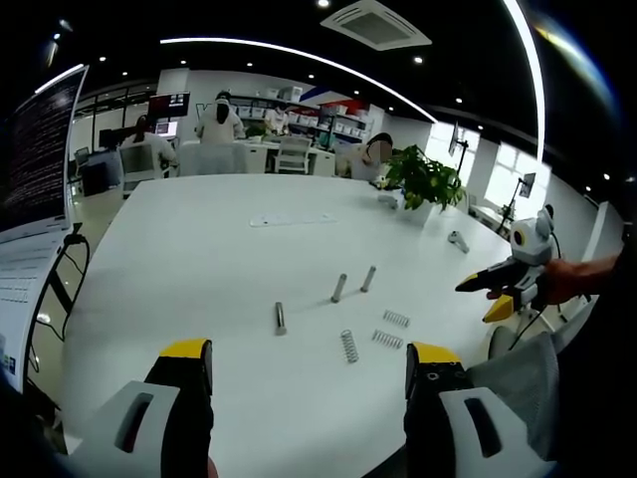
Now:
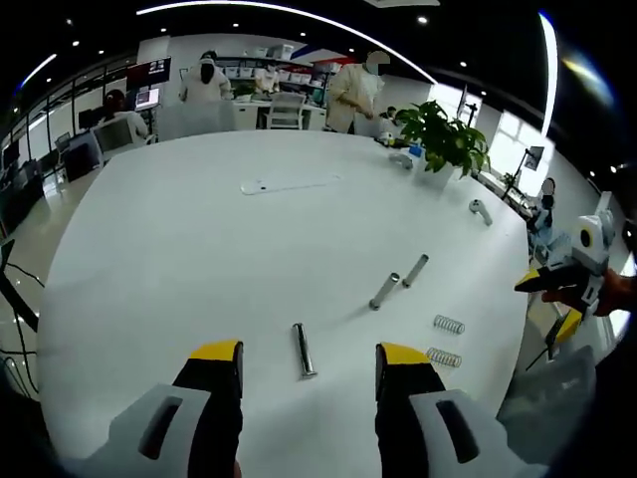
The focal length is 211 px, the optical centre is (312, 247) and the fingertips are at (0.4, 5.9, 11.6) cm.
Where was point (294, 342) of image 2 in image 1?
[274, 313]
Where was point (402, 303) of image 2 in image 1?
[358, 301]
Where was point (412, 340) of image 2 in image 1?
[362, 324]
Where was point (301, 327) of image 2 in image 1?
[280, 305]
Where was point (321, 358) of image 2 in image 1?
[292, 325]
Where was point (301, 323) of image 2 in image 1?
[280, 302]
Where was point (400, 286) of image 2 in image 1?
[358, 290]
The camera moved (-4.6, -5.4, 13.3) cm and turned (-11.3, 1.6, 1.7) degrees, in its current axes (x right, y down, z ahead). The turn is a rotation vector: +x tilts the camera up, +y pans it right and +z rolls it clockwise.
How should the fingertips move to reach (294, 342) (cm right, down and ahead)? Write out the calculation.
Same point in image 1: (274, 313)
Lens distortion: small
Without the rotation = (274, 313) rotated by (11.3, -1.6, -1.7) degrees = (271, 271)
Disparity in y = 271 - 342 = -71 px
Pixels from centre = 271 - 247 = 24 px
Depth = (focal length · move down - pixels from centre · move ahead) / disparity = (211 · (-5.4) - 24 · 13.3) / (-71) = (-1139.4 - 319.2) / (-71) = -1458.6 / (-71) = 20.5 cm
Right of the camera ≈ -2.0 cm
Down from the camera ≈ 10.0 cm
Offset = (right, down, depth) - fingertips = (-2.0, 10.0, 20.5) - (0.4, 5.9, 11.6) = (-2.4, 4.1, 8.9) cm
Between the fingers? no
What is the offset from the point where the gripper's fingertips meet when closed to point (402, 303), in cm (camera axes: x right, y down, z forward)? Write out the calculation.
Same point in image 1: (358, 301)
Lens distortion: too large to triangulate
Depth ≈ 26.6 cm
Right of the camera ≈ 12.4 cm
Down from the camera ≈ 7.7 cm
Offset = (right, down, depth) - fingertips = (12.4, 7.7, 26.6) - (0.4, 5.9, 11.6) = (12.0, 1.8, 15.0) cm
Between the fingers? no
